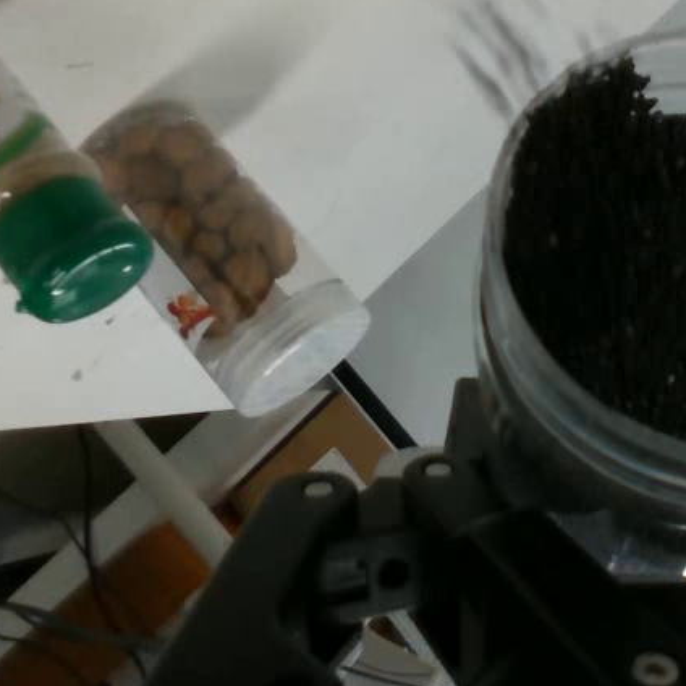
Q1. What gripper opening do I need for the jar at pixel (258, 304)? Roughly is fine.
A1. Roughly 6 cm.

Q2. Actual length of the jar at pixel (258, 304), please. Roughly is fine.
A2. Roughly 13 cm.

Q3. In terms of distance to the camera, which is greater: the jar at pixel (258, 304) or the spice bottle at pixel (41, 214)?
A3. The jar is farther.

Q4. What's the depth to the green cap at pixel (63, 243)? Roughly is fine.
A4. Depth: 25 cm.

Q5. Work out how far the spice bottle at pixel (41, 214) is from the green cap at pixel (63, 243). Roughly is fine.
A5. Somewhere around 1 cm.

